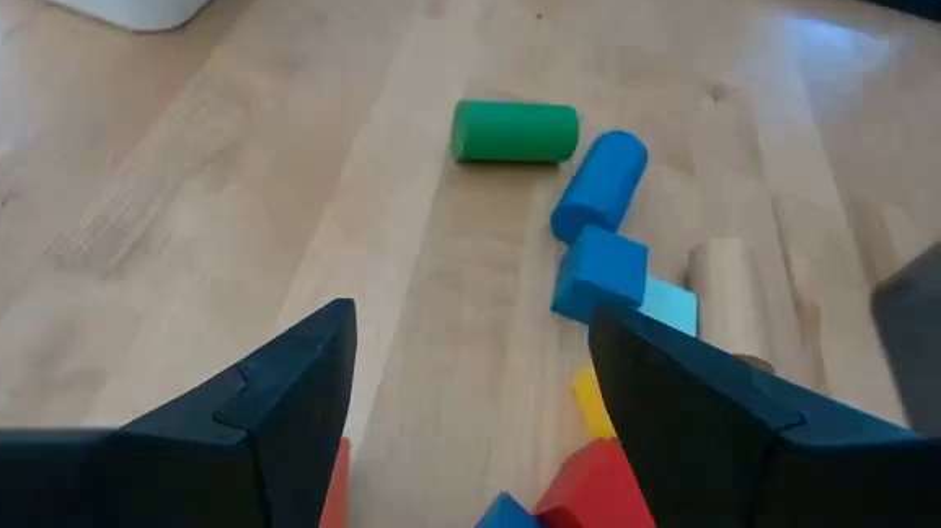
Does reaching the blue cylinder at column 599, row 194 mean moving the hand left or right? From what I can see, right.
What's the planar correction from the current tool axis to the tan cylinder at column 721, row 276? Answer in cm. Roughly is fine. Move 12 centimetres to the right and 4 centimetres down.
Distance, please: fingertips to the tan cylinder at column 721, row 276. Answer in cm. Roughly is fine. roughly 17 centimetres
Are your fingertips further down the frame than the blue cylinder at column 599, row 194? Yes.
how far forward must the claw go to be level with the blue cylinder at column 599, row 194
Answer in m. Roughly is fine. That'd be 0.14 metres.
